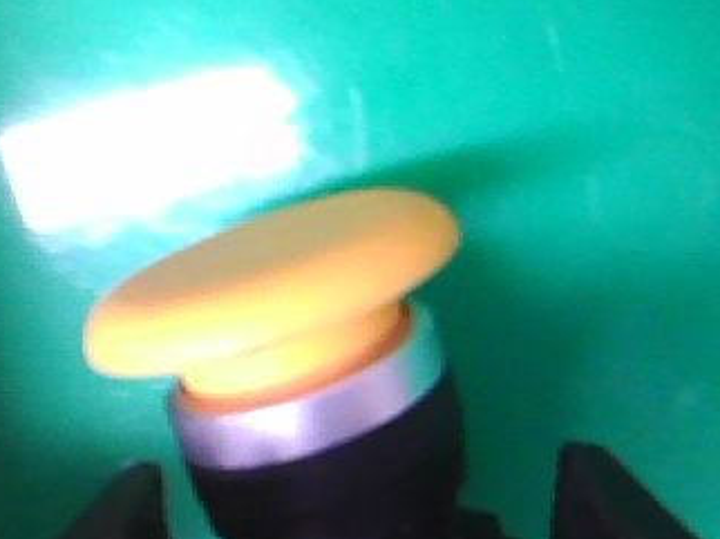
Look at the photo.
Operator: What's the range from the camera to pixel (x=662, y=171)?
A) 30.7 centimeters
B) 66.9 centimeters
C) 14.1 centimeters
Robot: C
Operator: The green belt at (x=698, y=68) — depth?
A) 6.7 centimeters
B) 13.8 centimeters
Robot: B
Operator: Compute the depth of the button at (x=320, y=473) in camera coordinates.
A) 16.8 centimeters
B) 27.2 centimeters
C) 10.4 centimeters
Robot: C
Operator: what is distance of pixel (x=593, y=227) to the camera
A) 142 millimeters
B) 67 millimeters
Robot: A
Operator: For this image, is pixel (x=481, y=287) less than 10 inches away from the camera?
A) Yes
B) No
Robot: A
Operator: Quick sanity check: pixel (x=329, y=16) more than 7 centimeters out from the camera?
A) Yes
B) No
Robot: A
